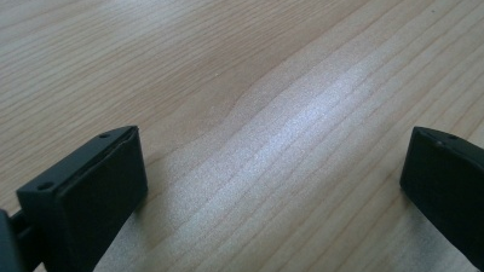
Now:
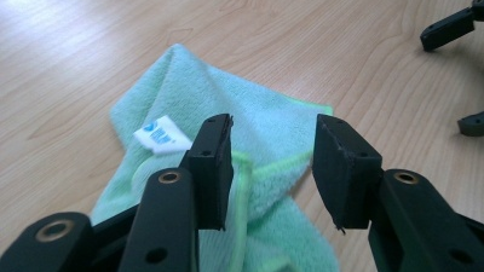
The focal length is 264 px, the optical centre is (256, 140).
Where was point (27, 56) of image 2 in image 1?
out of view
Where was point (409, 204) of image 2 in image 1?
on the gripper
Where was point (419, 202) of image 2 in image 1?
on the gripper
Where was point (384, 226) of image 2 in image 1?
on the gripper
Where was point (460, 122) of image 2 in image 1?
moved
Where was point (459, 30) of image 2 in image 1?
out of view
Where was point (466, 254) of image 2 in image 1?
on the gripper
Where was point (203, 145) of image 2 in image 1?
on the gripper
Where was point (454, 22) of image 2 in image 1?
out of view
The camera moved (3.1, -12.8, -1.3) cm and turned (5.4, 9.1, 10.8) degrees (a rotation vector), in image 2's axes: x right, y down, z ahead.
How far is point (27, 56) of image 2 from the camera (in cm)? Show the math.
Match in image 1: out of view, so can't triangulate
Depth by eye ≈ 21.7 cm
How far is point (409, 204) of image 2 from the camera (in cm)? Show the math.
Match in image 1: it moves with the camera, so can't triangulate
Depth by eye ≈ 6.3 cm
